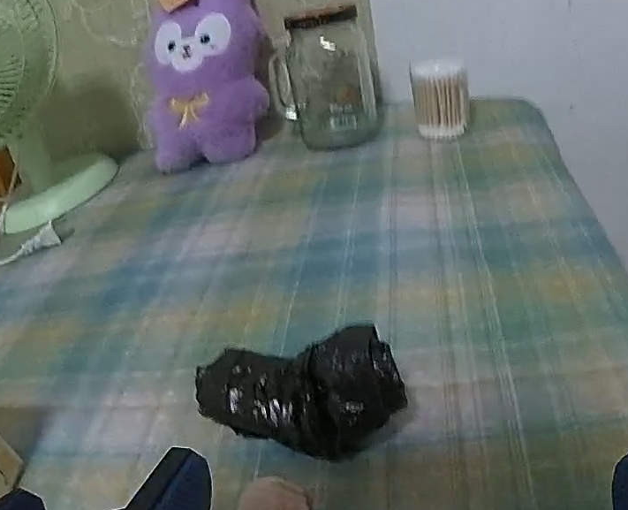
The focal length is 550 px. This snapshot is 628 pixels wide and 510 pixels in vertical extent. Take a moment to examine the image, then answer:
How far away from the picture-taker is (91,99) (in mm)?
671

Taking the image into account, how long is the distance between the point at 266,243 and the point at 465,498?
0.840ft

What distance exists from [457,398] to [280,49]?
1.600 feet

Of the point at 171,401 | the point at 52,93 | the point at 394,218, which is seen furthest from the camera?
the point at 52,93

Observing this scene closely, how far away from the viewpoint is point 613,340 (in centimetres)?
24.7

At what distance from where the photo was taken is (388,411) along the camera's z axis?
8.63 inches

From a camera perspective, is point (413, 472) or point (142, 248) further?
point (142, 248)

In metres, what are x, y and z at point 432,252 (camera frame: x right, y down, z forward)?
(0.077, -0.002, 0.350)

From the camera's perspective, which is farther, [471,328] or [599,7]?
[599,7]

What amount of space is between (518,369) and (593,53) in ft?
1.556

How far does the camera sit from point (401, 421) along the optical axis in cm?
24.1

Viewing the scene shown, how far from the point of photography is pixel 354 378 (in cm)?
21.9

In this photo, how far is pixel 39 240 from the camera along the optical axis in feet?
1.656

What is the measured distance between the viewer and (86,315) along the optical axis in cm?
38.6

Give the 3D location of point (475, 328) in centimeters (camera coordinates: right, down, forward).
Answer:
(8.6, 3.9, 28.0)

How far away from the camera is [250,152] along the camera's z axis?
57.9 cm

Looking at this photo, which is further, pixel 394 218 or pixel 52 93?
pixel 52 93

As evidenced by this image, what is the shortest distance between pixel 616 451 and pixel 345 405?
4.66 inches

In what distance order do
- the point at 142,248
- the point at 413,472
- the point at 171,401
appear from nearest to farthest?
the point at 413,472 → the point at 171,401 → the point at 142,248

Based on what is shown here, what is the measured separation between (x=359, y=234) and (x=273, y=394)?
0.178m

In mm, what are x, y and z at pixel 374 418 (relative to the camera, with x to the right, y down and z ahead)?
(24, 68, 218)

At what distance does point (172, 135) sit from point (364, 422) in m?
0.436

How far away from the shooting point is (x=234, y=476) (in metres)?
0.235
